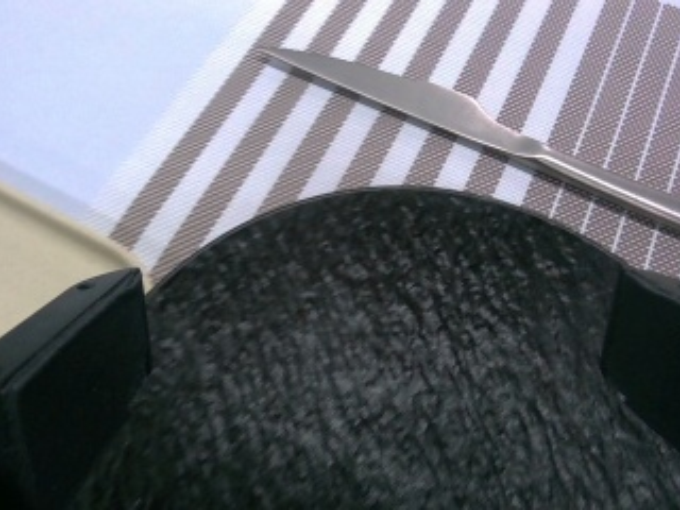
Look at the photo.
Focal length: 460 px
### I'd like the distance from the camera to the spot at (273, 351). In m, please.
about 0.144 m

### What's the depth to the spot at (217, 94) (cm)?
about 19.9 cm

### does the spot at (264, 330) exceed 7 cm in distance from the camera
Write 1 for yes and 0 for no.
1

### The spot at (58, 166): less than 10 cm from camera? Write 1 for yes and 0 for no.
0

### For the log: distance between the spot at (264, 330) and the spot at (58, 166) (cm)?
about 11.6 cm

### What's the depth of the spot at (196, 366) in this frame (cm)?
about 14.0 cm

